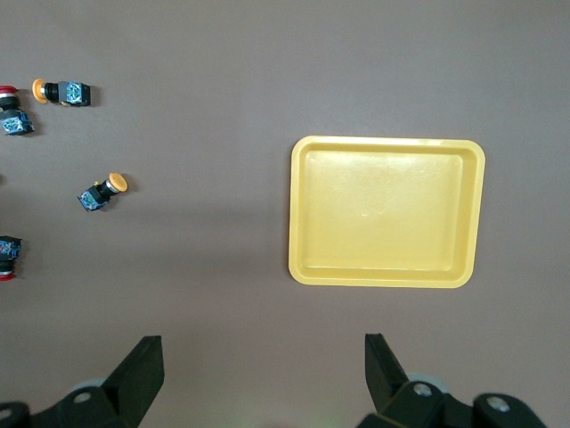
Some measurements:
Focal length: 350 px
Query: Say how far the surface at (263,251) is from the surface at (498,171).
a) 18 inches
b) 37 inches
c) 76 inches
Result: a
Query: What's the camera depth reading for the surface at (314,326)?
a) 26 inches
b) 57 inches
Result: a
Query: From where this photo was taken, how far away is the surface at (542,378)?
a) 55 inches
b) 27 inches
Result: b
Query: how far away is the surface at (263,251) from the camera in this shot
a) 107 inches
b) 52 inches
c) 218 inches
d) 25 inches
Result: d
